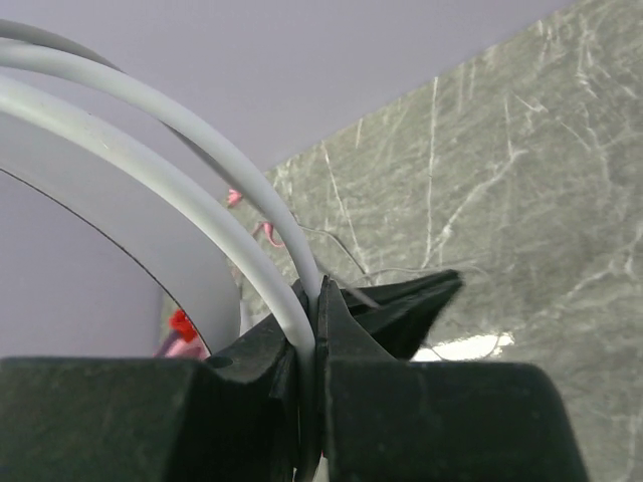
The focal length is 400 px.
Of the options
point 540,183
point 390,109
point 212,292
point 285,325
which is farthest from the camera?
point 390,109

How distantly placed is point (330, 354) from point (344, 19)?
0.58 meters

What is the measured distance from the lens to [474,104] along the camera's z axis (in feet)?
1.97

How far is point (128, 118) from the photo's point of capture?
28.32 inches

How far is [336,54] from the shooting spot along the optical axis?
609 millimetres

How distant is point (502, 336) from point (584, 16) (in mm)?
448

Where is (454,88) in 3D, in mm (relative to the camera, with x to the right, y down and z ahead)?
(202, -240, 630)

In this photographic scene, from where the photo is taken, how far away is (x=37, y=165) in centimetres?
8.9

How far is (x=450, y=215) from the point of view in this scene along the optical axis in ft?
1.89

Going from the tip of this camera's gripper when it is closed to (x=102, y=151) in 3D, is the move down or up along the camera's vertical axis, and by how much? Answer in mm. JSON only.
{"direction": "up", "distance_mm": 36}

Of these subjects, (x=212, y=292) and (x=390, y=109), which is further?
(x=390, y=109)

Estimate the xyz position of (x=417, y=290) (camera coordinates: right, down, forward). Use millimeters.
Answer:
(63, 37, 282)

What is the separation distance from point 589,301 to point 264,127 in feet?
1.92

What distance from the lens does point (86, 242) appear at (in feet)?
2.96

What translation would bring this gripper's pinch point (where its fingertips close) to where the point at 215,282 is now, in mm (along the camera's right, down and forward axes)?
(-31, -4, -23)

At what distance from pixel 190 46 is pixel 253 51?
0.09 meters

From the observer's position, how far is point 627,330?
1.362 ft

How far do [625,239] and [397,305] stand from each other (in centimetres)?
33.0

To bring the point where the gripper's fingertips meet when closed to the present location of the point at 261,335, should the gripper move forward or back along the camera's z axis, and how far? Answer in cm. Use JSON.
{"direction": "back", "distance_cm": 5.8}

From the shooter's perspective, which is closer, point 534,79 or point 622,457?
point 622,457

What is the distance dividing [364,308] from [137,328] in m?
0.82

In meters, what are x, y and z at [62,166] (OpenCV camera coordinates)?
(-0.062, -0.017, 0.091)

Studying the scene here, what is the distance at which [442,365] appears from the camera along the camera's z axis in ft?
0.11

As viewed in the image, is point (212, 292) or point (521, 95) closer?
point (212, 292)

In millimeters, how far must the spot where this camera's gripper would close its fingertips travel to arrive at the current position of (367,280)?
489

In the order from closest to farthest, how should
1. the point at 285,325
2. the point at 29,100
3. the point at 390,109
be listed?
1. the point at 29,100
2. the point at 285,325
3. the point at 390,109

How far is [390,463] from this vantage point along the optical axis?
0.03m
